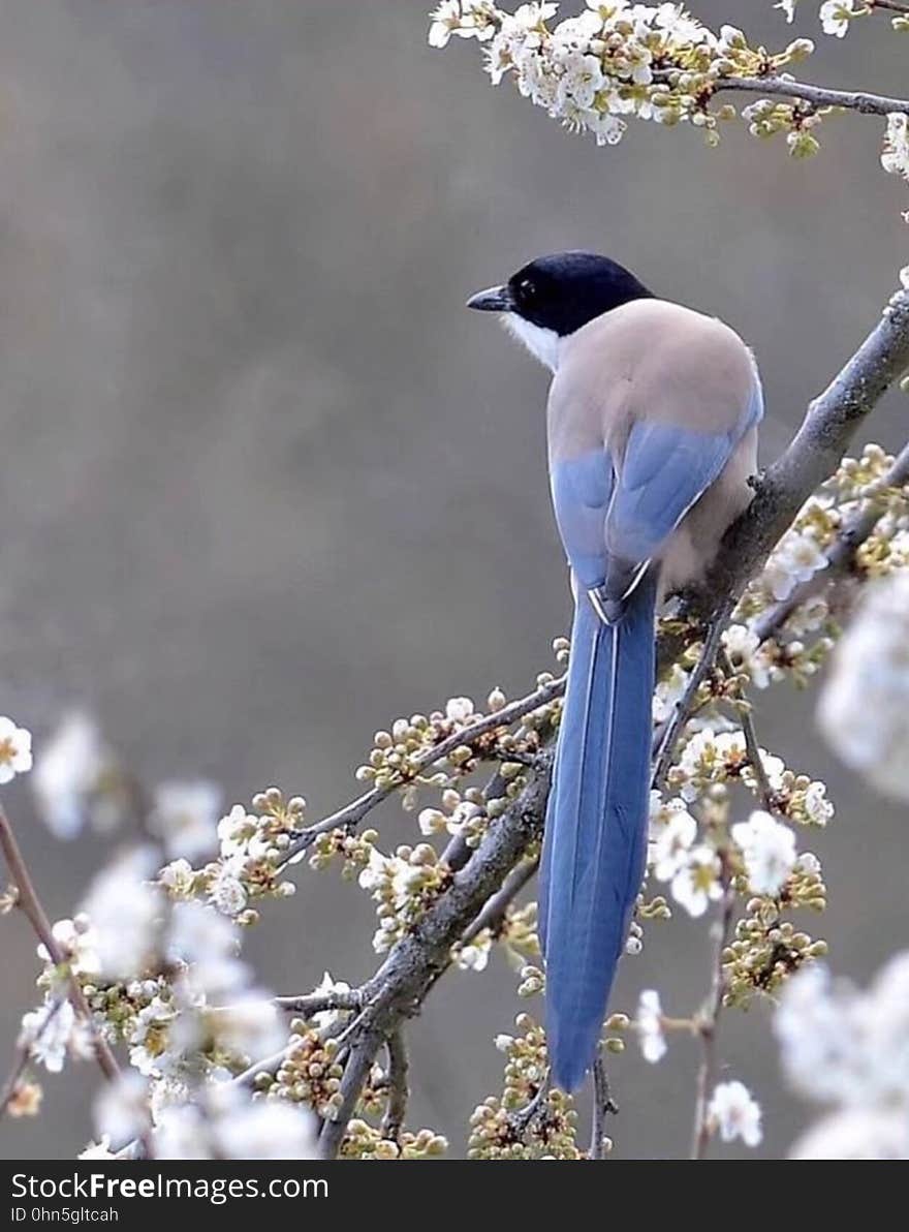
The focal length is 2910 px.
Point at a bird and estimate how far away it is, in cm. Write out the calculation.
Pixel: (621, 559)
Edges: (571, 1089), (639, 282)
Size in the image = sqrt((639 - 571)^2 + (1089 - 282)^2) = 810 px
Actual size ≈ 31.5 cm
Distance = focal length * actual size / size in the image = 2910 * 31.5 / 810 = 113.2 cm
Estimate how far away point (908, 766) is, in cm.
68.3
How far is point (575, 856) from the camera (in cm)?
95.7
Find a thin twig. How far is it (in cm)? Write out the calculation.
Pixel: (428, 762)
Edges: (285, 855), (563, 678)
Size in the image = sqrt((563 - 285)^2 + (855 - 678)^2) = 330 px
Actual size ≈ 11.1 cm
Distance = focal length * actual size / size in the image = 2910 * 11.1 / 330 = 97.9 cm
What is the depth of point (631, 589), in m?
1.08
